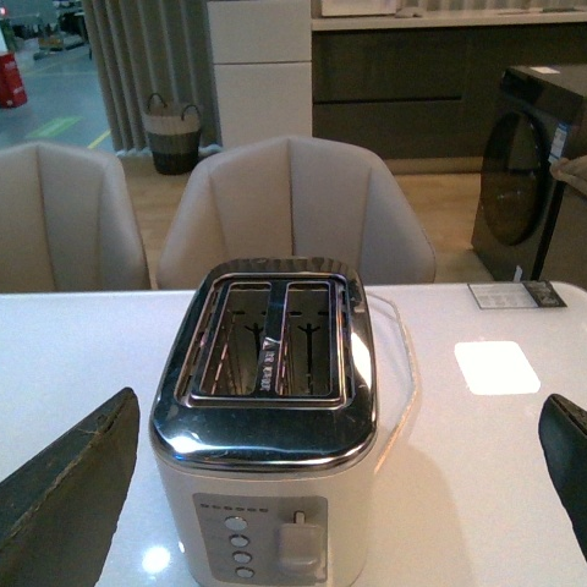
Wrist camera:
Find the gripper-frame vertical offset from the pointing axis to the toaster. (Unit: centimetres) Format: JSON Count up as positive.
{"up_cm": -14.6}

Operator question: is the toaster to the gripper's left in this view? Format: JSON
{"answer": true}

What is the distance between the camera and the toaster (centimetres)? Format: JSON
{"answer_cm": 30.0}

